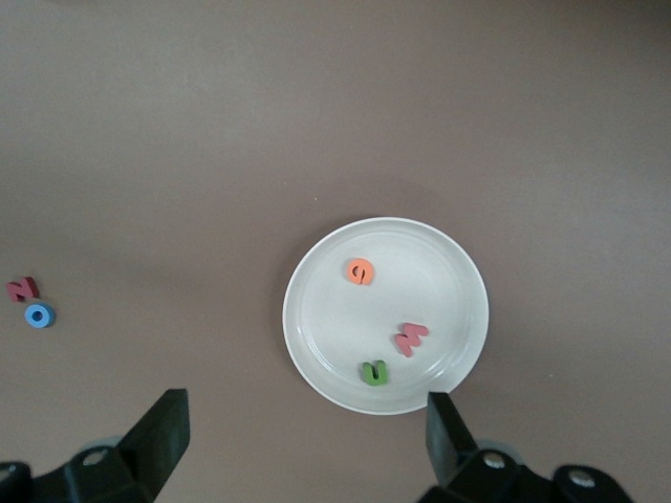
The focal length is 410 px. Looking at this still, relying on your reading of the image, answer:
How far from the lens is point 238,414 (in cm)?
43.5

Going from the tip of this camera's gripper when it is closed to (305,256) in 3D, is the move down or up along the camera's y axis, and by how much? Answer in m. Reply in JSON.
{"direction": "up", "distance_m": 0.057}

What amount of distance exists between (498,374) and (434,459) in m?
0.322

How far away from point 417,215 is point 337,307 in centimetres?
12.2

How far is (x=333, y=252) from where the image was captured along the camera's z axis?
396 mm

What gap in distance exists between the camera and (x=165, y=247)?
408 mm

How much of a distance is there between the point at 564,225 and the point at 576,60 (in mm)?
154

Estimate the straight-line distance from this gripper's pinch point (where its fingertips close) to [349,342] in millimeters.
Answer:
253

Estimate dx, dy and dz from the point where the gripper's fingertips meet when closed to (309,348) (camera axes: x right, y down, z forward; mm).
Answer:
(-18, 37, 248)

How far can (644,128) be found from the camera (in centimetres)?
38.2

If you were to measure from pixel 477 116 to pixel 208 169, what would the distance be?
0.264 m

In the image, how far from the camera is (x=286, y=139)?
38.9cm

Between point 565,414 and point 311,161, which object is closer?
point 311,161

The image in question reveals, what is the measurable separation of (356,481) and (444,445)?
37.6 cm

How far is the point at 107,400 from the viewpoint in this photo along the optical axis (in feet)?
1.428

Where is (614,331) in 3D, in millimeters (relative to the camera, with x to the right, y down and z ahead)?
(284, 81, 413)

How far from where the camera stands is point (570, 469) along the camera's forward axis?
0.100 metres

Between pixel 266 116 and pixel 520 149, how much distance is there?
0.803 feet

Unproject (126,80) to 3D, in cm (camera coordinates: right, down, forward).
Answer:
(-20.2, -16.5, 38.3)

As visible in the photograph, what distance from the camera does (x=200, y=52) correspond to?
0.378m

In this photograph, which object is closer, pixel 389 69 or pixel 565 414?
pixel 389 69

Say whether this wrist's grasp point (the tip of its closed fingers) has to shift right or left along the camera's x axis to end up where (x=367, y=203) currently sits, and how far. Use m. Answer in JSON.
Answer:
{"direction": "right", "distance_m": 0.039}

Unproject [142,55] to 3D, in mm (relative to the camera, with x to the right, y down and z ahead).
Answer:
(-185, -187, 379)

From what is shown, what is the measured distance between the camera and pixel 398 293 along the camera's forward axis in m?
0.406
